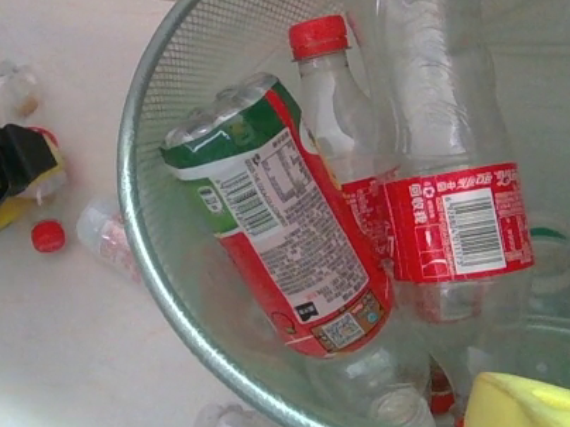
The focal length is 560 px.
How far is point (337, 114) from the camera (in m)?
0.288
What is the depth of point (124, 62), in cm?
65.1
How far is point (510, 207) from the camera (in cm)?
23.0
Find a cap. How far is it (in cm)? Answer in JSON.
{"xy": [315, 37], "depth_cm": 28.7}
